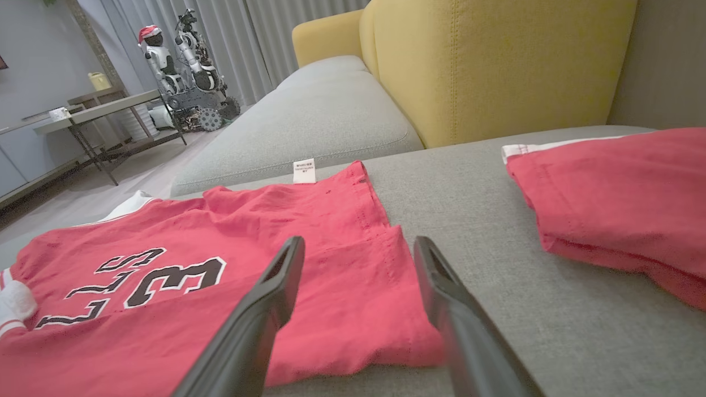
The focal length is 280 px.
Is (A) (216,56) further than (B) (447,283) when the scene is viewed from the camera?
Yes

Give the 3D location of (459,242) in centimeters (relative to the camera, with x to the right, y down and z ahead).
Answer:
(7.6, 3.2, 19.7)

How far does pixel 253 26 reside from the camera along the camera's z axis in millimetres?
3193

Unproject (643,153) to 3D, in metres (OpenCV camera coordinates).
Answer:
(0.178, -0.028, 0.165)

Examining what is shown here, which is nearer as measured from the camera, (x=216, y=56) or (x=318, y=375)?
(x=318, y=375)

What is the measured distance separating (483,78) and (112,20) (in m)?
4.26

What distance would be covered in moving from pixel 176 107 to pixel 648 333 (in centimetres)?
338.0

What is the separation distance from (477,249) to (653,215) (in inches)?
3.54

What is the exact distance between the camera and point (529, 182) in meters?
0.17

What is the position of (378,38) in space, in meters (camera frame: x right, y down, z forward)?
(0.106, -0.664, 1.210)

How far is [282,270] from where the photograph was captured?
8.9 cm

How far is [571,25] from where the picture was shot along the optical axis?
407 mm

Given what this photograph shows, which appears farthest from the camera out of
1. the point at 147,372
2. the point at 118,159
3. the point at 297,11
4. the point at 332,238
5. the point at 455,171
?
the point at 297,11

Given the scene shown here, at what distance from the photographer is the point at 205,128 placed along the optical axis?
104.37 inches

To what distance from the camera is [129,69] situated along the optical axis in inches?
125.97

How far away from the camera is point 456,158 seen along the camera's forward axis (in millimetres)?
330

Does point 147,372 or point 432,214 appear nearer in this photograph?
point 147,372

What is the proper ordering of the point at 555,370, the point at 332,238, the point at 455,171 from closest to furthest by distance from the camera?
the point at 555,370 → the point at 332,238 → the point at 455,171

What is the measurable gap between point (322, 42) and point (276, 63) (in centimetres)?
108.2

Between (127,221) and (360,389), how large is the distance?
1.060 ft

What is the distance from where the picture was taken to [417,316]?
134 mm

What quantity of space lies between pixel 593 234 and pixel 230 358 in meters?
0.17

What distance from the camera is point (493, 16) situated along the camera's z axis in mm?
408
